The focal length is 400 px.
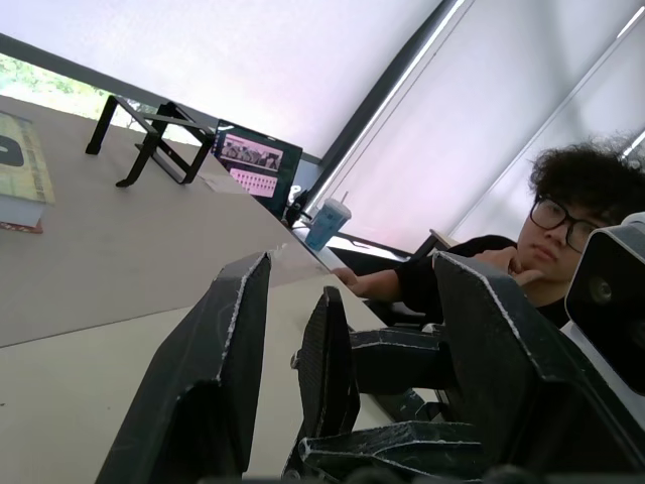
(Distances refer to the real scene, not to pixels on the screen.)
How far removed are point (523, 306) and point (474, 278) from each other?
0.47 inches

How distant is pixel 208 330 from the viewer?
0.222 feet

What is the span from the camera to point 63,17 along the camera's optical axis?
66.7cm

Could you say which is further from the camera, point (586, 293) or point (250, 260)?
point (586, 293)

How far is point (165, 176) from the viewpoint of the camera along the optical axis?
576 millimetres

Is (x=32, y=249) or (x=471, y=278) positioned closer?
(x=471, y=278)

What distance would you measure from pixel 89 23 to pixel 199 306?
0.828m

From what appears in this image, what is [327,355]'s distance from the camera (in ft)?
0.382

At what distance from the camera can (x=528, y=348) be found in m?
0.064

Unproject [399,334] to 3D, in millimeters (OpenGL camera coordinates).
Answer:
(29, -35, -148)

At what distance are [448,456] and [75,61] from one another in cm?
86.7

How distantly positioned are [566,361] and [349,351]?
0.066 m

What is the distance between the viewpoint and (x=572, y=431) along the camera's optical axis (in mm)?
61

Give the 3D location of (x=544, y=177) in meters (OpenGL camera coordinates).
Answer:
(0.452, 0.122, -0.804)

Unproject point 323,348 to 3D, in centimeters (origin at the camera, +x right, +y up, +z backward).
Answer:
(0.0, -3.2, -11.8)

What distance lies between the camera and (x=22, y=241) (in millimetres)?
311

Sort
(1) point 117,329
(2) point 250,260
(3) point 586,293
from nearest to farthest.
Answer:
(2) point 250,260, (3) point 586,293, (1) point 117,329

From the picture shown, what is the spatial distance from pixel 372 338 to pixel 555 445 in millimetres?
82

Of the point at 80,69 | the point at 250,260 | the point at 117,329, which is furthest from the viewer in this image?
the point at 80,69

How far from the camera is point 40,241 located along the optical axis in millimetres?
322

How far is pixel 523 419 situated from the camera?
0.212ft

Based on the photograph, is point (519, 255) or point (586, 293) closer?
point (586, 293)
